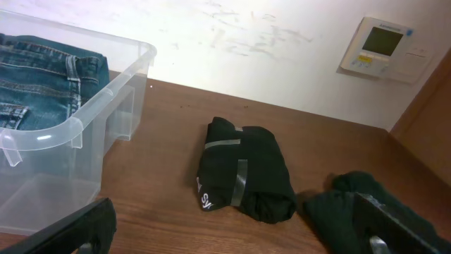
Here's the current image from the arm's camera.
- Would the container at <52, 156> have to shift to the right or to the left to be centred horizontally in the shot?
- Right.
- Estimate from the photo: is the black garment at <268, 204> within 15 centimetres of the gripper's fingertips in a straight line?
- No.
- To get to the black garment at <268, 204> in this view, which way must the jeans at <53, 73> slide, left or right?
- Right.
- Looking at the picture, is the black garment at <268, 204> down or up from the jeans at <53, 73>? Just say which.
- Down.
